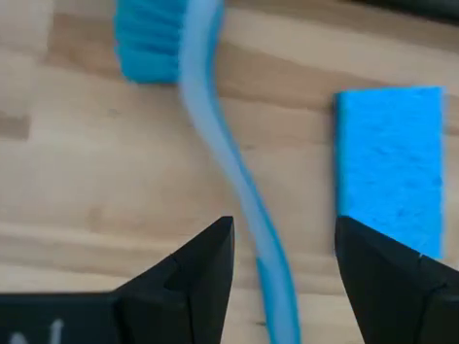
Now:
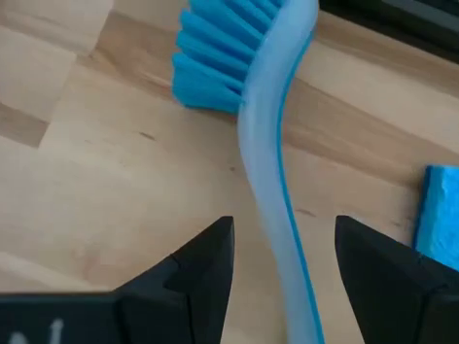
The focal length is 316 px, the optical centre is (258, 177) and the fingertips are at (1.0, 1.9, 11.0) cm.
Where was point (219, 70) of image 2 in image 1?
[155, 50]
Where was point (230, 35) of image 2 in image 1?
[158, 22]
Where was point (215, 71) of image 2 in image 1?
[152, 51]
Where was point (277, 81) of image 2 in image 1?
[202, 49]
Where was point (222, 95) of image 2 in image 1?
[162, 69]
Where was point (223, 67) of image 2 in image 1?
[158, 47]
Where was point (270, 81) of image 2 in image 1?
[197, 50]
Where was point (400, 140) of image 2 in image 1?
[311, 75]
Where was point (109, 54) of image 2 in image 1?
[63, 52]
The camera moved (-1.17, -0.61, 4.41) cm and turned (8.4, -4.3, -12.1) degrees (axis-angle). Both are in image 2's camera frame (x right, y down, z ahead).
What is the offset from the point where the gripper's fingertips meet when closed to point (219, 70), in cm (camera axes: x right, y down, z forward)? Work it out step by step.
In image 1: (155, 50)
Lens distortion: small
With the camera's turn undone = (155, 50) rotated by (-8.4, 4.3, 12.1) degrees = (207, 88)
Shift in y = 88 - 70 = 18 px
Pixels from centre = 88 - 177 = -89 px
Depth = (focal length * move down - pixels from centre * move ahead) / shift = (316 * (-0.61) - (-89) * 4.41) / 18 = (-192.76 - (-392.49)) / 18 = 199.73 / 18 = 11.1 cm
Right of the camera = (x - centre x) * depth / focal length = (219 - 258) * 11.1 / 316 = -1.4 cm
Down from the camera = (y - centre y) * depth / focal length = (70 - 177) * 11.1 / 316 = -3.8 cm
Offset = (right, down, depth) - fingertips = (-1.4, -3.8, 11.1) - (1.0, 1.9, 11.0) = (-2.4, -5.7, 0.1) cm
If I closed now, would that point be between the fingertips? no
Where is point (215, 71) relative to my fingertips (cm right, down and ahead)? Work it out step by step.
In image 1: (152, 51)
Lens distortion: small, but the point shifts too little to triangulate reliably
Depth ≈ 11.8 cm
Right of the camera = (x - centre x) * depth / focal length = (215 - 258) * 11.8 / 316 = -1.6 cm
Down from the camera = (y - centre y) * depth / focal length = (71 - 177) * 11.8 / 316 = -4.0 cm
Offset = (right, down, depth) - fingertips = (-1.6, -4.0, 11.8) - (1.0, 1.9, 11.0) = (-2.6, -5.9, 0.8) cm
If I closed now, would that point be between the fingertips? no
